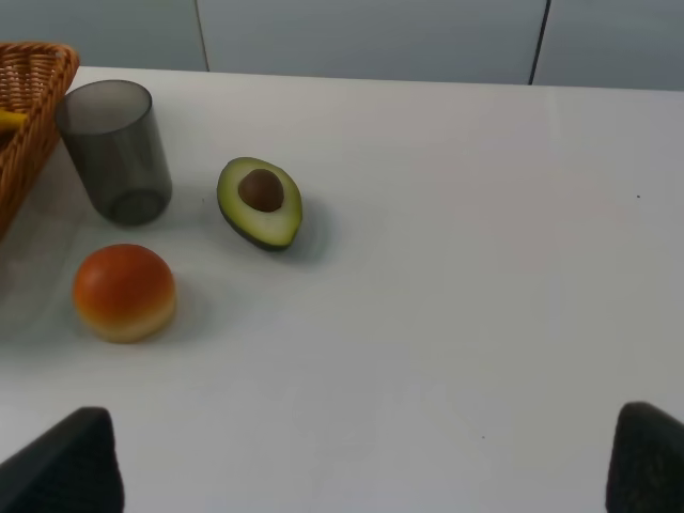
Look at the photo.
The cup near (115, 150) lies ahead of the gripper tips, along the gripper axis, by 26 cm.
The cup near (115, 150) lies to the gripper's left.
